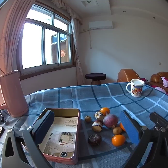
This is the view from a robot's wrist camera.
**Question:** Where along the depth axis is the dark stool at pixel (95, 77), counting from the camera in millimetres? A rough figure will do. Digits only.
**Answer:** 2082

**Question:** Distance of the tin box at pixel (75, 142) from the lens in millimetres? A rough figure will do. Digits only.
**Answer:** 144

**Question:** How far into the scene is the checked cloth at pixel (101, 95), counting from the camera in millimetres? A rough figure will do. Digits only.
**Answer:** 453

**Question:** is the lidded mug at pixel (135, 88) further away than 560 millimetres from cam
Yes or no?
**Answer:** no

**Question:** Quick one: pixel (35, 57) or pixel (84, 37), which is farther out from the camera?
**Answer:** pixel (84, 37)

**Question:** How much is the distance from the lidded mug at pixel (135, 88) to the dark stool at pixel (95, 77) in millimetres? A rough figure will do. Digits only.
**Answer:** 1691

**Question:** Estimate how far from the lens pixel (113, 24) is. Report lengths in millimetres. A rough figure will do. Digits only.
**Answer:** 1923

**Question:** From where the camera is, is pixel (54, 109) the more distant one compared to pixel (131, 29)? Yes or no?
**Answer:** no

